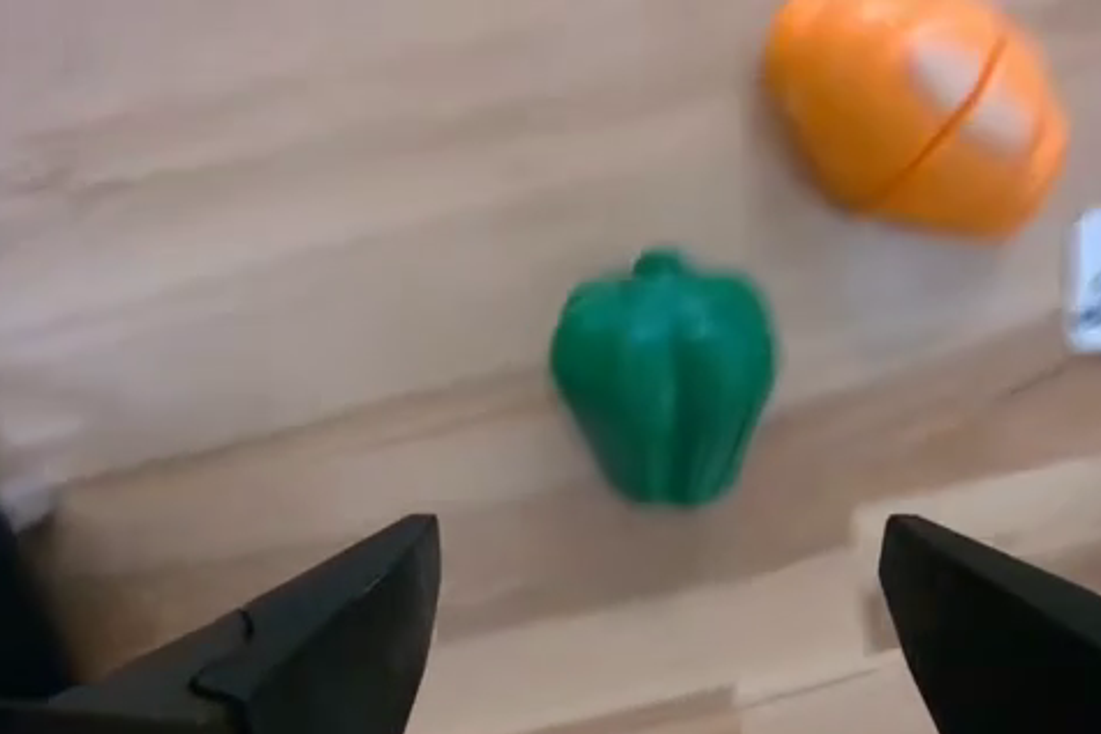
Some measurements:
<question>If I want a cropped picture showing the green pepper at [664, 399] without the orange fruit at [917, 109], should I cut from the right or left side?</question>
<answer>right</answer>
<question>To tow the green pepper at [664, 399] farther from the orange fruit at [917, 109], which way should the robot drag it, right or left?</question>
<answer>left</answer>
